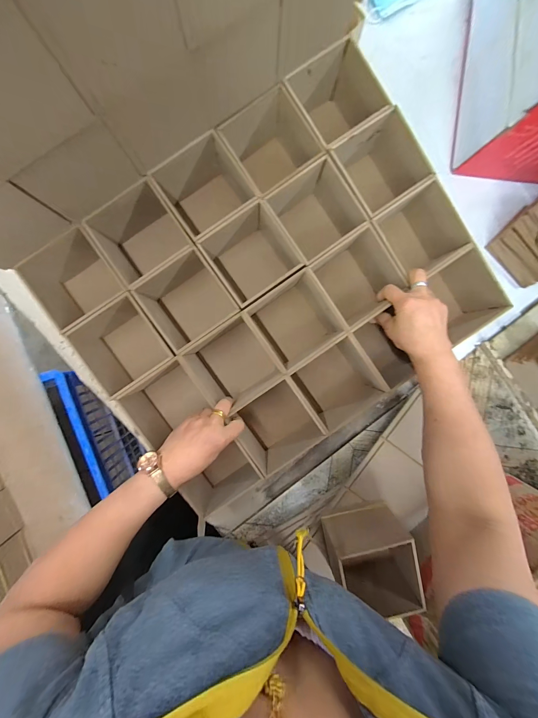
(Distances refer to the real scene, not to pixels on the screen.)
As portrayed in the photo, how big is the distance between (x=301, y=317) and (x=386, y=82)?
0.45m

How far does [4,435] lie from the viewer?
0.78 m

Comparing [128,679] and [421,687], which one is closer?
[128,679]

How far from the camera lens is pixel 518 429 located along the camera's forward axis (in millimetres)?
551

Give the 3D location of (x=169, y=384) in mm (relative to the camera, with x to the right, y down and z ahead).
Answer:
(-173, 44, 504)

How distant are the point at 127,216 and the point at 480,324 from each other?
56.2cm

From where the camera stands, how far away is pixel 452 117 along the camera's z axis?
0.51 m

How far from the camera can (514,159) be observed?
0.46 meters

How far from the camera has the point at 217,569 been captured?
261 millimetres

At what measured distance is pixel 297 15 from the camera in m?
0.32

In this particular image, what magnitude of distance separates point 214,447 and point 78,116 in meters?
0.39

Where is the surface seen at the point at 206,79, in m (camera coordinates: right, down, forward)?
(-0.071, -0.317, 0.327)

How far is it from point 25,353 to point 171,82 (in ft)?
2.43

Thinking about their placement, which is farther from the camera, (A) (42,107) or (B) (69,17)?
(A) (42,107)

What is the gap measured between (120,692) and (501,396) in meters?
0.66

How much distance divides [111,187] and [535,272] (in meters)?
0.73

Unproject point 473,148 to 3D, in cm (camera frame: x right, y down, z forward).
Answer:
(32.0, -32.9, 45.2)

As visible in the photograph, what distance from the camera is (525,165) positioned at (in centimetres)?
47.3

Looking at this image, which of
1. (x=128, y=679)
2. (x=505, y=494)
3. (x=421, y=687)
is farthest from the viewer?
(x=505, y=494)

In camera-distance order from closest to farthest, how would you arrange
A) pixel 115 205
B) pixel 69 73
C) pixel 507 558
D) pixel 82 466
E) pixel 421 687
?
pixel 421 687 < pixel 69 73 < pixel 507 558 < pixel 115 205 < pixel 82 466

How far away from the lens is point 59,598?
0.29 metres

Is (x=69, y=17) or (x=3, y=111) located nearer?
(x=69, y=17)

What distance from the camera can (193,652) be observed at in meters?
0.19
